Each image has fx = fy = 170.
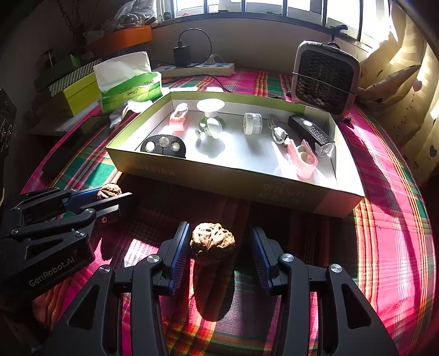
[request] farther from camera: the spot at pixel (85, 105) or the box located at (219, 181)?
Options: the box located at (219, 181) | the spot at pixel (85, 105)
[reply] the spot at pixel (85, 105)
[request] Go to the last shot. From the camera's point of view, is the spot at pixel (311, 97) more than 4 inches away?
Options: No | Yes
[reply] Yes
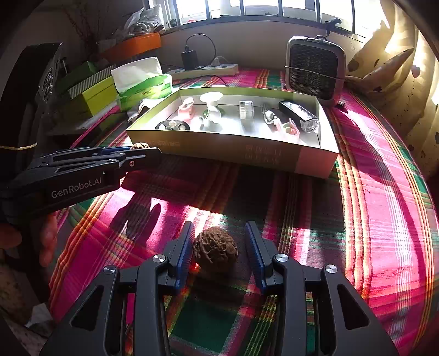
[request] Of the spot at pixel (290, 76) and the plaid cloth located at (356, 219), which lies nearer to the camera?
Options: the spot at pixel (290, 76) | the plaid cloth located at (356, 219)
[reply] the plaid cloth located at (356, 219)
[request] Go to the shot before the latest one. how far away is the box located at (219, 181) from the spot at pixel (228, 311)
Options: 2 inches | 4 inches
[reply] 4 inches
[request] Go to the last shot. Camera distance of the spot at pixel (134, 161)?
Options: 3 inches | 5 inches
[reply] 5 inches
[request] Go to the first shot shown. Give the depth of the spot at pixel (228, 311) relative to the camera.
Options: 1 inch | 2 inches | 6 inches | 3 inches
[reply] 3 inches
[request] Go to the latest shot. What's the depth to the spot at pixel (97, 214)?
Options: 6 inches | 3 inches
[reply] 6 inches
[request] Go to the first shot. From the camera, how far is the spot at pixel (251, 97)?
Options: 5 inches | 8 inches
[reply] 8 inches
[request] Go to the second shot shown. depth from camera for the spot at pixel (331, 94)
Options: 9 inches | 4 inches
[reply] 9 inches
